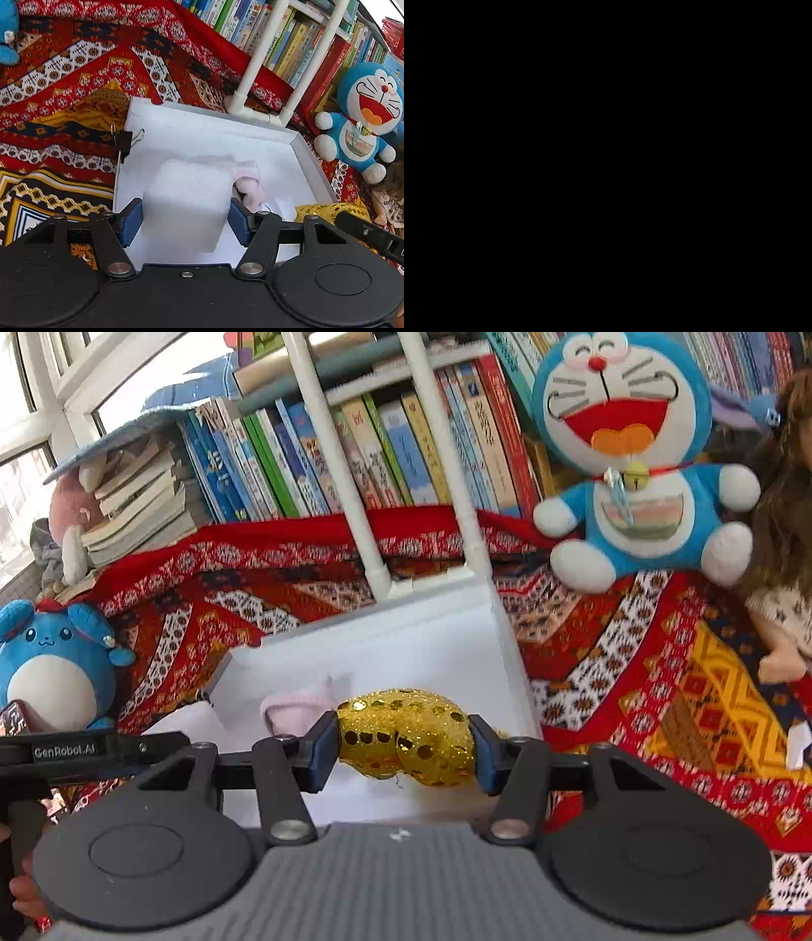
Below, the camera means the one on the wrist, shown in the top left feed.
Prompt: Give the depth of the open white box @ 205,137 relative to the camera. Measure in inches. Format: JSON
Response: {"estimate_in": 12.7}

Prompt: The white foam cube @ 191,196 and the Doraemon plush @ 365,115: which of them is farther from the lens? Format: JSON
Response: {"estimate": "Doraemon plush"}

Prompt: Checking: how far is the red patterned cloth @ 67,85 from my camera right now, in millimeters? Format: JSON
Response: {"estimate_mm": 264}

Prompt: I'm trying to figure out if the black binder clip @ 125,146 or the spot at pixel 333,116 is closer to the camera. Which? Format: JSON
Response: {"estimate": "black binder clip @ 125,146"}

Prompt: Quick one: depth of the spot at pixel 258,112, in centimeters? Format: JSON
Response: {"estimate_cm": 40.8}

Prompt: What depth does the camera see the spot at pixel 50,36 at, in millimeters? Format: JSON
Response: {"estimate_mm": 215}

